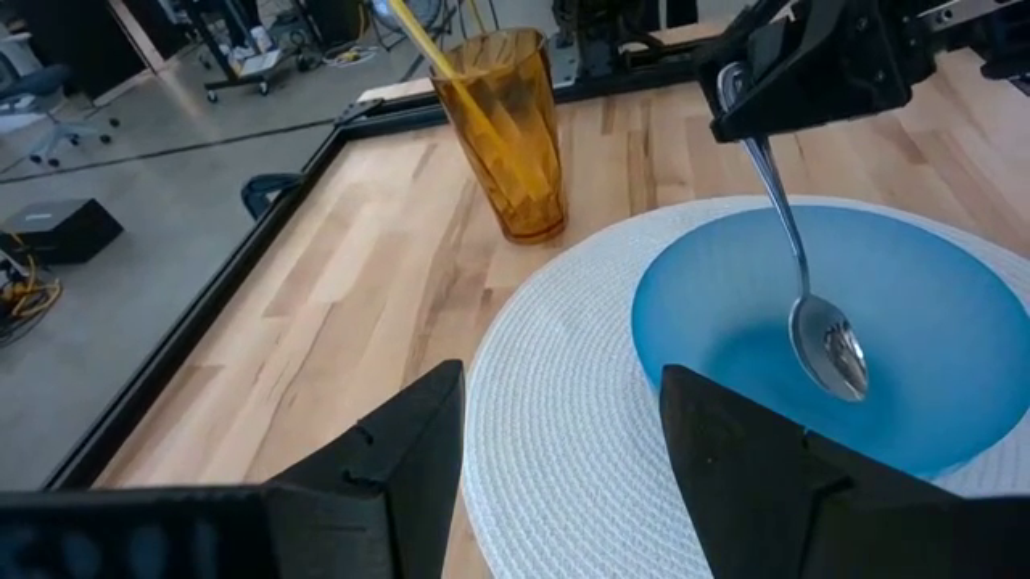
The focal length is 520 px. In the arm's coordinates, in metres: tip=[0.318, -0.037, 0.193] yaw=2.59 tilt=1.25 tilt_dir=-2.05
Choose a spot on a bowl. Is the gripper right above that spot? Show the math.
Bowl: pixel (902, 322)
Going straight down, the gripper lands: below the picture
Offset right in the picture: about 0.176 m
Offset up in the picture: about 0.141 m
Picture right, in the arm's axes = (cos(yaw), sin(yaw)) = (cos(2.59), sin(2.59)) = (-0.852, 0.524)
Picture up, in the arm's axes = (-sin(yaw), cos(yaw)) = (-0.524, -0.852)
Move = offset right * picture right + offset up * picture up = 0.176 * (-0.852, 0.524) + 0.141 * (-0.524, -0.852) = (-0.224, -0.028) m
Goal = tip + move = (0.318, -0.037) + (-0.224, -0.028) = (0.094, -0.065) m
Distance to move = sqrt((-0.224)^2 + (-0.028)^2) = 0.226 m
Lined up (within 0.02 m)? 0.226 >= 0.02, so no
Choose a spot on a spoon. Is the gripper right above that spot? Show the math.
Spoon: pixel (813, 306)
Going straight down, the gripper lands: below the picture
Offset right in the picture: about 0.129 m
Offset up in the picture: about 0.147 m
Picture right, in the arm's axes = (cos(yaw), sin(yaw)) = (cos(2.59), sin(2.59)) = (-0.852, 0.524)
Picture up, in the arm's axes = (-sin(yaw), cos(yaw)) = (-0.524, -0.852)
Move = offset right * picture right + offset up * picture up = 0.129 * (-0.852, 0.524) + 0.147 * (-0.524, -0.852) = (-0.187, -0.058) m
Goal = tip + move = (0.318, -0.037) + (-0.187, -0.058) = (0.131, -0.095) m
Distance to move = sqrt((-0.187)^2 + (-0.058)^2) = 0.196 m
Lined up (within 0.02 m)? 0.196 >= 0.02, so no
